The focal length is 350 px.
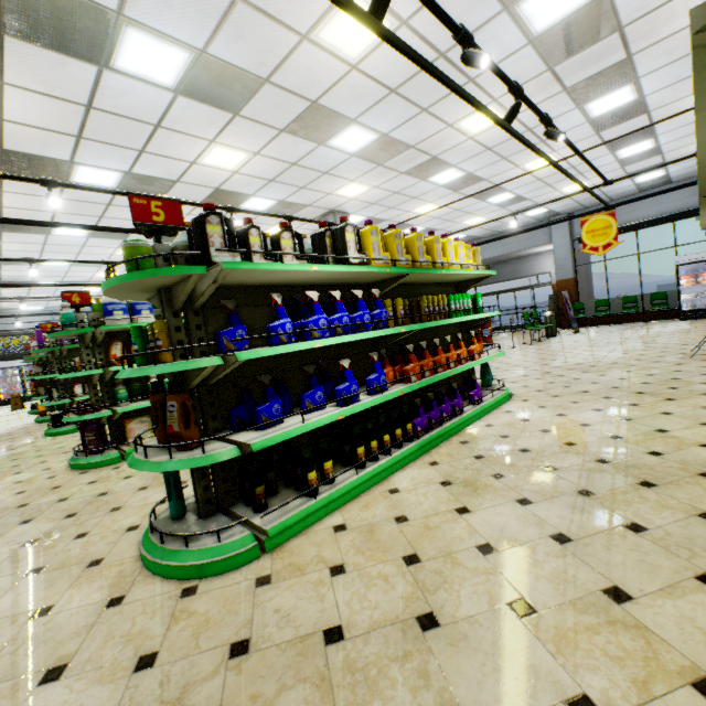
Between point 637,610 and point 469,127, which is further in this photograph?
point 469,127

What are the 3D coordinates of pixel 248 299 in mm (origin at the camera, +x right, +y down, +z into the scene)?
(-888, -456, 3008)

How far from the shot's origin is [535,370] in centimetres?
736

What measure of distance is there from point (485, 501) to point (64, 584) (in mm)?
2929

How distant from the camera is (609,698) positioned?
1224mm

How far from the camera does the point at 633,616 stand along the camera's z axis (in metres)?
1.52

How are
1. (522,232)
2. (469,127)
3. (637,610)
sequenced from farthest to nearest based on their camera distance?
(522,232), (469,127), (637,610)

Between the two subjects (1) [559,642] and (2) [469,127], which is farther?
(2) [469,127]

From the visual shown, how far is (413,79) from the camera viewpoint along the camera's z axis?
538 centimetres

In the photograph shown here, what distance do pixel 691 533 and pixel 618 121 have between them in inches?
360

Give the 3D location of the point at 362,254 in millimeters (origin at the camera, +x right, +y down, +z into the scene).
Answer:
(86, -907, 3244)

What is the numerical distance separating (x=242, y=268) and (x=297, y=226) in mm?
10169

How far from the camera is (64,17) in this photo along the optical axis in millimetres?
3654

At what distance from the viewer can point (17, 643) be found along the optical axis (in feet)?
6.14

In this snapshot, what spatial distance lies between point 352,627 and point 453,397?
312 cm

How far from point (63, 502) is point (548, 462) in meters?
4.90

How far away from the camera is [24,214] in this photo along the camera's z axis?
799 centimetres

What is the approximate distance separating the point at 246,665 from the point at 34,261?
7398mm

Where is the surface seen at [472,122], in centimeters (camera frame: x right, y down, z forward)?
(232, -447, 686)

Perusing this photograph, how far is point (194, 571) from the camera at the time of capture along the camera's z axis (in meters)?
2.18

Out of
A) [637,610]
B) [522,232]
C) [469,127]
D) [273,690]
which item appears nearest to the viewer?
[273,690]

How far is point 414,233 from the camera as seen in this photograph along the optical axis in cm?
388

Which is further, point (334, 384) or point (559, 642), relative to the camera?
point (334, 384)
